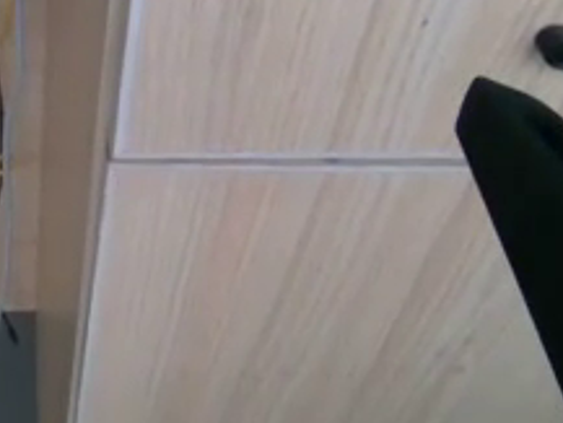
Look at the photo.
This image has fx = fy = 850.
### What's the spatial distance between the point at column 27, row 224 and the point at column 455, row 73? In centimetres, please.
75.5

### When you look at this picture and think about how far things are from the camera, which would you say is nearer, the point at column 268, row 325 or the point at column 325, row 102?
point at column 325, row 102

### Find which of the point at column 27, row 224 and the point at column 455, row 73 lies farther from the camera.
point at column 27, row 224

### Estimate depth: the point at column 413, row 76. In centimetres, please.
35.6

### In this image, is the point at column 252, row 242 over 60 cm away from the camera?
Nope

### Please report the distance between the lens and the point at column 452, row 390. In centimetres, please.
55.5

